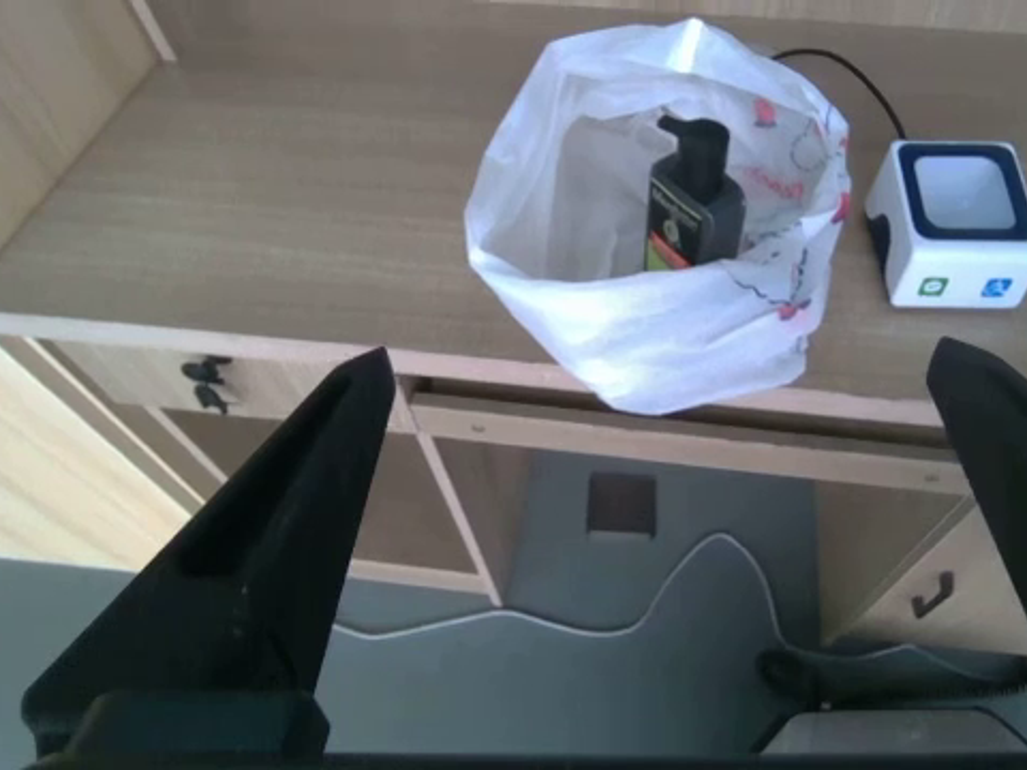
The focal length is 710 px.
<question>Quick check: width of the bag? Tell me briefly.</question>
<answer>Somewhere near 10.0in.</answer>
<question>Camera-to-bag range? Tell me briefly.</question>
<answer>I'd estimate 16.9in.</answer>
